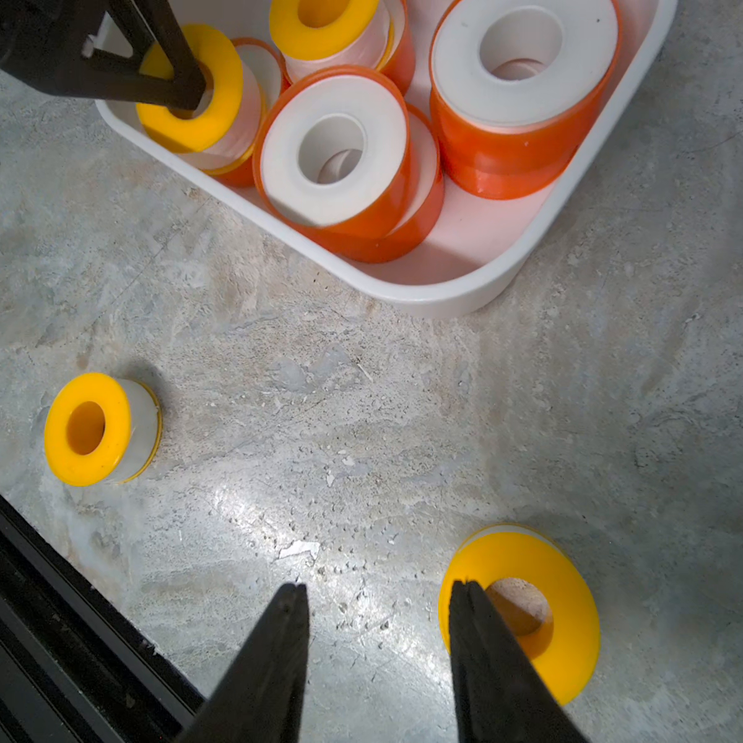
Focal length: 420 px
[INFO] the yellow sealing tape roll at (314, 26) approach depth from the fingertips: 19.7 cm
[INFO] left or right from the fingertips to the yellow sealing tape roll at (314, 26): left
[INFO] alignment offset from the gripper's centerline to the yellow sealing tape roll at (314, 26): left 3.0 cm and up 13.7 cm
